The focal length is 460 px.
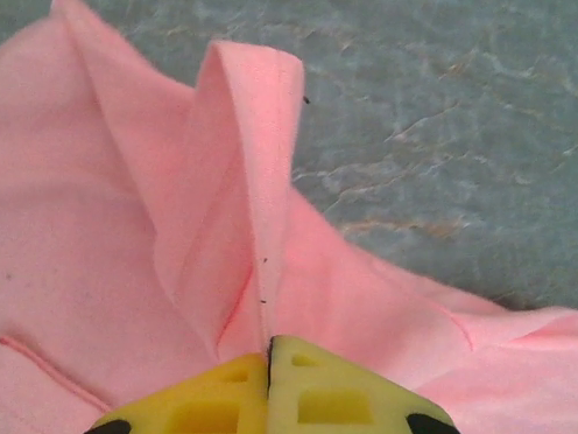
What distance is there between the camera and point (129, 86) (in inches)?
7.00

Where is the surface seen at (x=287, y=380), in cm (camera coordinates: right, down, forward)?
(0.0, 2.7, 7.6)

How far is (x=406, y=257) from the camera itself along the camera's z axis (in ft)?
0.777

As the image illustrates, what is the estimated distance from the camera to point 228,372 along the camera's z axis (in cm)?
8.0

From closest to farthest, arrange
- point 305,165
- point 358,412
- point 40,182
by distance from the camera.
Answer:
1. point 358,412
2. point 40,182
3. point 305,165

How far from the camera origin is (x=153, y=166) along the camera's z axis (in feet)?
0.584

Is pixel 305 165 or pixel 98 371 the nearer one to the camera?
pixel 98 371

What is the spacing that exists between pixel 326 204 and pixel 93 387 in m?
0.125

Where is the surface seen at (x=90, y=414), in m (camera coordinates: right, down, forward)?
(-0.076, 0.075, 0.173)

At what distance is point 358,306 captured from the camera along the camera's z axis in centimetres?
22.1

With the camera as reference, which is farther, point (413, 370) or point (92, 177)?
point (413, 370)

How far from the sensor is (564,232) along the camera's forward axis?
28.2cm

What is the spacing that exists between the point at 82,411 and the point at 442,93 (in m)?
0.226

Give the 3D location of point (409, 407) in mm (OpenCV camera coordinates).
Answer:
(17, 27, 68)

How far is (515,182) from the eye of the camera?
0.267 metres

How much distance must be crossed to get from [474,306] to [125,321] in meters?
0.177

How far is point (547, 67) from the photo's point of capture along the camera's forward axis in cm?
27.8

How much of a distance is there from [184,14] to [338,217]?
115 millimetres

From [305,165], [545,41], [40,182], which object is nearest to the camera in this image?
[40,182]

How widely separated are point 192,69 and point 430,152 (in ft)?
0.425

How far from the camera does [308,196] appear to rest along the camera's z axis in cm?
21.5

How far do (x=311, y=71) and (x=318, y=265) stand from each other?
9.2cm

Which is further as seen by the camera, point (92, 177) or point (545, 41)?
point (545, 41)
